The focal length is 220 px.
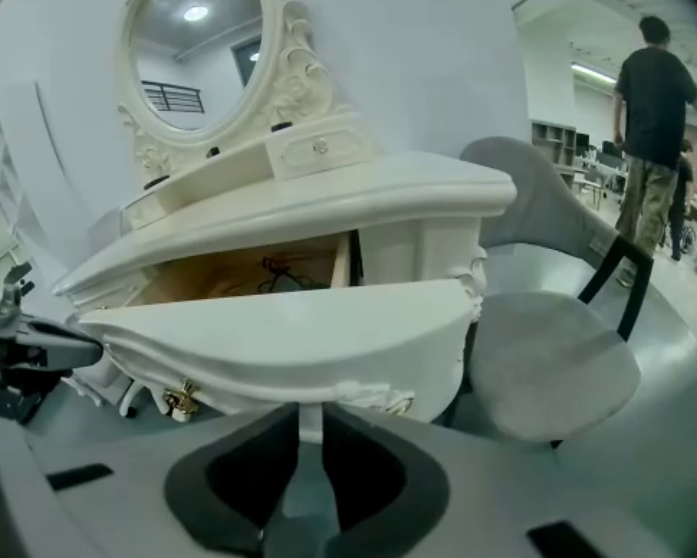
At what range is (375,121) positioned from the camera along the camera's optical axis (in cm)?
47.6

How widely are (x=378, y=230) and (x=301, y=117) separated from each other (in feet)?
1.393

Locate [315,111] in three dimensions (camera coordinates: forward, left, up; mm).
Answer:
(447, 64, 399)

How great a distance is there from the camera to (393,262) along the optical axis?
0.853ft

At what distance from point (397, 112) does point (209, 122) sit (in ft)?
1.610

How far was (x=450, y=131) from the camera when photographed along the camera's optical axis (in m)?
0.483

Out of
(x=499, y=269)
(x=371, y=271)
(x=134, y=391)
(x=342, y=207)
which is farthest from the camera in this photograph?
(x=134, y=391)

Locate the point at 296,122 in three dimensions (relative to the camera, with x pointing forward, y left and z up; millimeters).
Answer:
(461, 112, 383)

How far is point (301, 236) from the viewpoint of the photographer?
18.6 cm

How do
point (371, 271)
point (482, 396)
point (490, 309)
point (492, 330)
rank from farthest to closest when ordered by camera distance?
point (490, 309) > point (492, 330) > point (482, 396) > point (371, 271)

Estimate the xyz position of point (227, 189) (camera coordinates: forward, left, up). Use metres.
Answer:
(0.523, 0.324, 0.258)

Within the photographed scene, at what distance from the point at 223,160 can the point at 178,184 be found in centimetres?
17.2

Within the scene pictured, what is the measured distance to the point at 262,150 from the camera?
0.412 m

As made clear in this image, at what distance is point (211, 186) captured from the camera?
499mm

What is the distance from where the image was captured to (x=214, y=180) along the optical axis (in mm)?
483

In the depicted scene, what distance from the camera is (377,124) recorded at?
1.574ft

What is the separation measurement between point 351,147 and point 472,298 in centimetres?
28.3

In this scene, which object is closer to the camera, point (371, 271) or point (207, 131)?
point (371, 271)

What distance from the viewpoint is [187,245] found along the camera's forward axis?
0.199 m

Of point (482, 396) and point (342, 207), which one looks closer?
point (342, 207)

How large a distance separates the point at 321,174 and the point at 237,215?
0.172 meters

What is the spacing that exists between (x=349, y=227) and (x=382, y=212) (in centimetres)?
3.0
